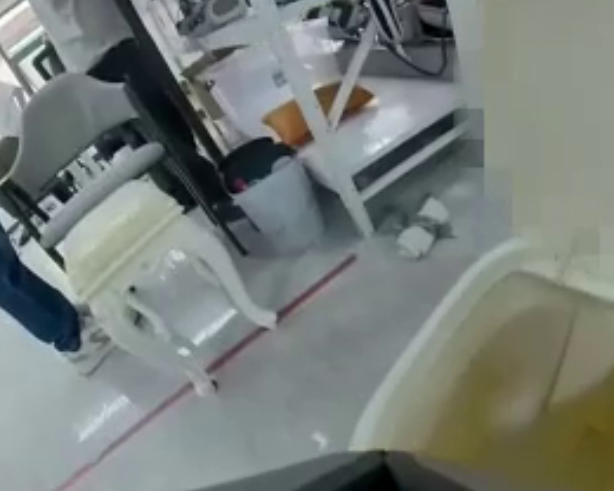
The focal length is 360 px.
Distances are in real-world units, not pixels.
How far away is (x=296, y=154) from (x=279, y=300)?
15.59 inches

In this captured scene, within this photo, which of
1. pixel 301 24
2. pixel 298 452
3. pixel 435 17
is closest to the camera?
pixel 298 452

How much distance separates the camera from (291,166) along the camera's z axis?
2.943ft

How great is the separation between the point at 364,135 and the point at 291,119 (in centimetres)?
24.2

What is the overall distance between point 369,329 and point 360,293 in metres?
0.104

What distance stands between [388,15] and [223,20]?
0.840 metres

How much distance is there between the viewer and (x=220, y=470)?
66.5 centimetres

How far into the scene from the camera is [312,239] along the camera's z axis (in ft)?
3.346

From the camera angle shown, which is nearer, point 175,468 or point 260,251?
point 175,468

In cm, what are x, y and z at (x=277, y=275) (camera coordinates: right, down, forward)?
(-8.3, 8.2, 100.3)

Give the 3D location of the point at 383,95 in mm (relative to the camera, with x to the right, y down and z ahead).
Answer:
(245, -516, 1152)

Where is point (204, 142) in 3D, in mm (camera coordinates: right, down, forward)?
(-381, -373, 1309)

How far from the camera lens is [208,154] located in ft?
4.327

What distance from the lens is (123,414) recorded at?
910mm

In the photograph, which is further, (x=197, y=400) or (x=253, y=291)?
(x=253, y=291)

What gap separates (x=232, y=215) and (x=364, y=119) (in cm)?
60.2

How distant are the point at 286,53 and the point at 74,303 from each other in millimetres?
1058

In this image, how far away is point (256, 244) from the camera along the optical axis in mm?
1159

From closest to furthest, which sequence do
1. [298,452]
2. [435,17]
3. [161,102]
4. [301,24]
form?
[298,452] < [435,17] < [161,102] < [301,24]

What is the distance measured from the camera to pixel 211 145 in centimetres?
132.2

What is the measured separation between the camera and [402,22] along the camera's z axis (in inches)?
43.30

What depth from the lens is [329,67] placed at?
158.3 centimetres

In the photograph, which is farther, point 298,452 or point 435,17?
point 435,17
